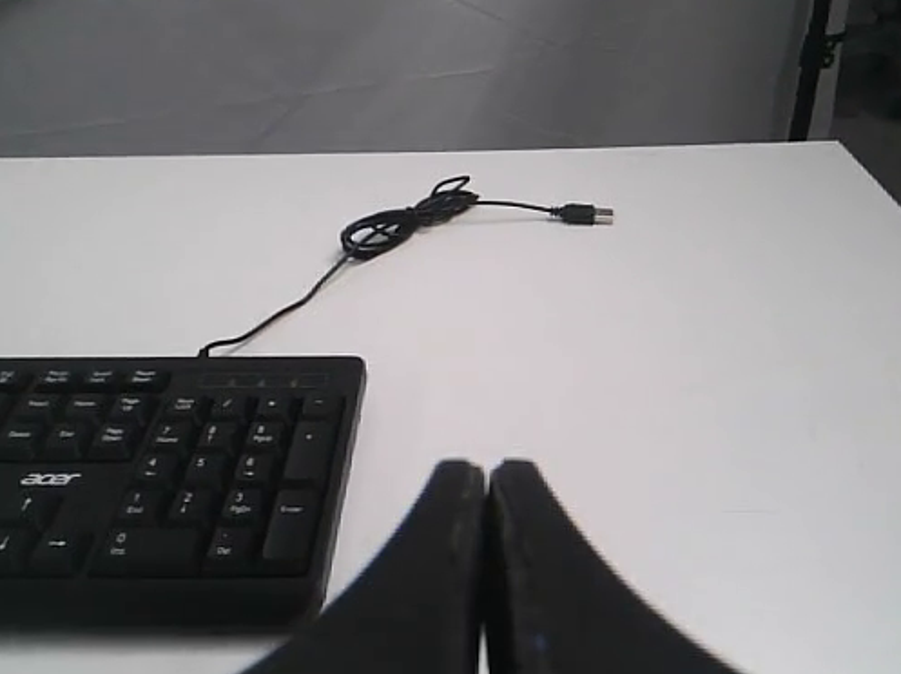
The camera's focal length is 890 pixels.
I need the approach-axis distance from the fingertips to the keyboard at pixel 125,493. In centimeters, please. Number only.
17.6

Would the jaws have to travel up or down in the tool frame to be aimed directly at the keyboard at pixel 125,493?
down

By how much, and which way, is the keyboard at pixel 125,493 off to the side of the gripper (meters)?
0.122 to the left

